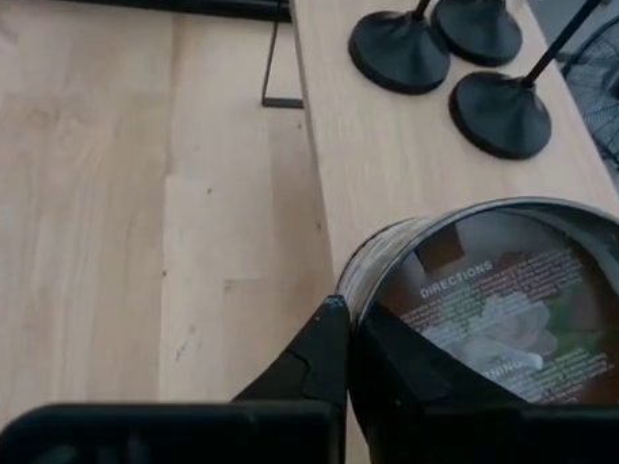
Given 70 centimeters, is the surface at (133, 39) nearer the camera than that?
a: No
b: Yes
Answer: b
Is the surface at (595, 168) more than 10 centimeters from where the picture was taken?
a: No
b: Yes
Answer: b
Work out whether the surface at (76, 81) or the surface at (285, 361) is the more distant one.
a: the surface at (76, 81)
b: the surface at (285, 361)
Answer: a
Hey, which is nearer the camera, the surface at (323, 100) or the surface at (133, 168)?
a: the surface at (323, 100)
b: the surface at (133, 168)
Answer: a
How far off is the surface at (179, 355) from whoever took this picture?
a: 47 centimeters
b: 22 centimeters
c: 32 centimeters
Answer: c
